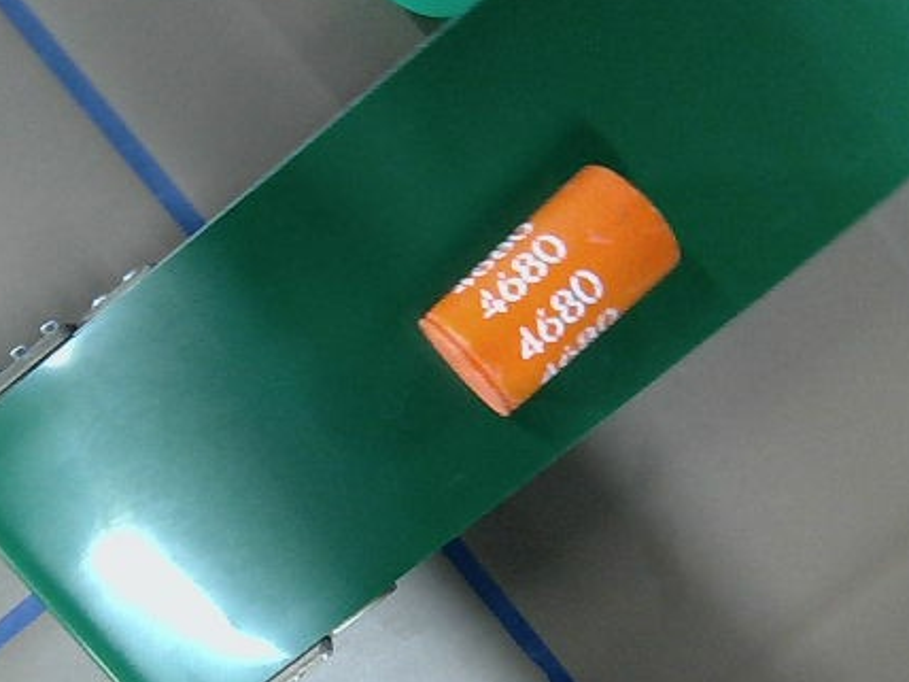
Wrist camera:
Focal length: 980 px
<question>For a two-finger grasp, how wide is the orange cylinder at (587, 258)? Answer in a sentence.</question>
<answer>From the image, the width of the orange cylinder at (587, 258) is estimated at 4.7 cm.</answer>
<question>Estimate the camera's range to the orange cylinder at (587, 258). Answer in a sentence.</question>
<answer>The distance between the lens and the orange cylinder at (587, 258) is 33.9 cm.</answer>
